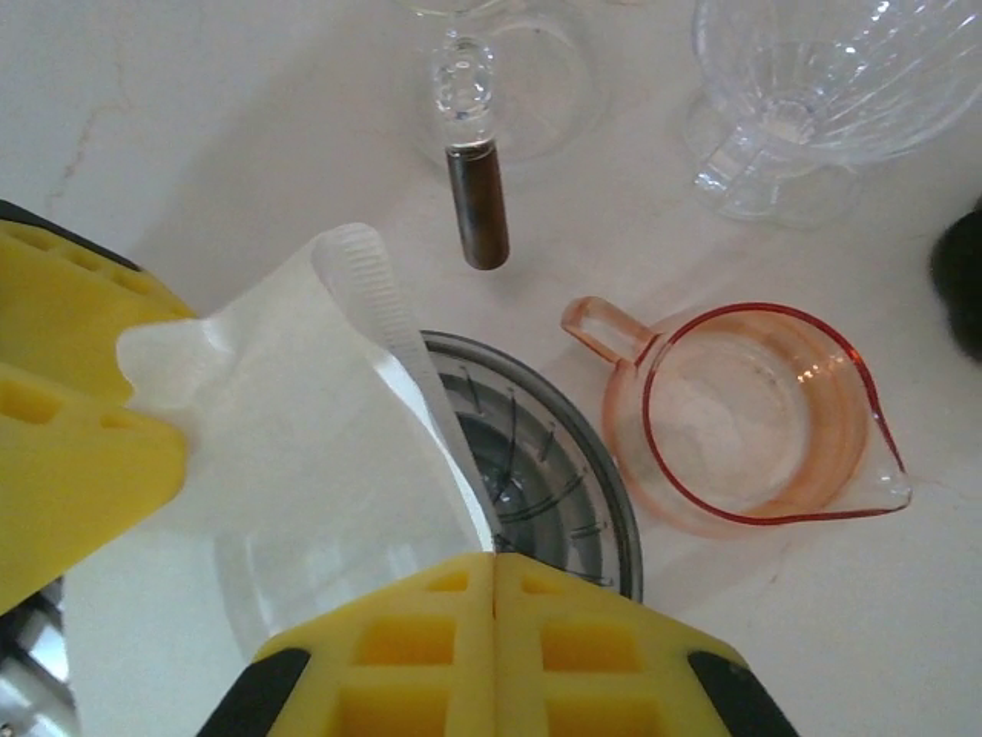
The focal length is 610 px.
Counting sideways only, which of the coffee filter seen at x=307, y=415 or the orange cup seen at x=752, y=407 sits farther from the left side of the frame?
The orange cup
Suppose this photo were printed on window glass so it reads correctly from indoors. Seen from indoors, is the coffee filter seen at x=307, y=415 to the left or right of the orange cup seen at x=752, y=407?
Left
